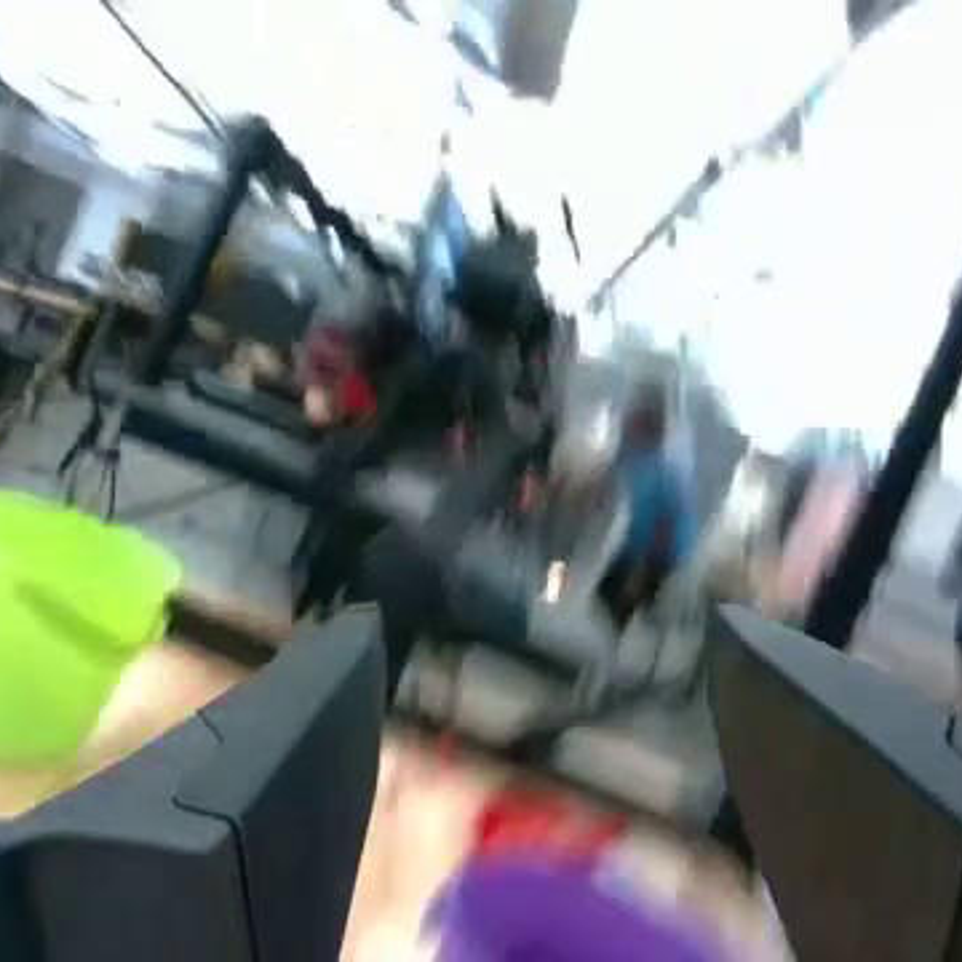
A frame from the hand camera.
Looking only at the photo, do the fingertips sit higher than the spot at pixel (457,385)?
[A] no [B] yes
A
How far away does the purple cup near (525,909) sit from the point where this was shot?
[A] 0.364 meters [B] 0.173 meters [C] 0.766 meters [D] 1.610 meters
A
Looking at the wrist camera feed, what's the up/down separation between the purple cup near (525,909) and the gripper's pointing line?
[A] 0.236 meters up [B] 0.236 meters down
B
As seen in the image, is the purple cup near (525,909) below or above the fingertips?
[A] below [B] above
A
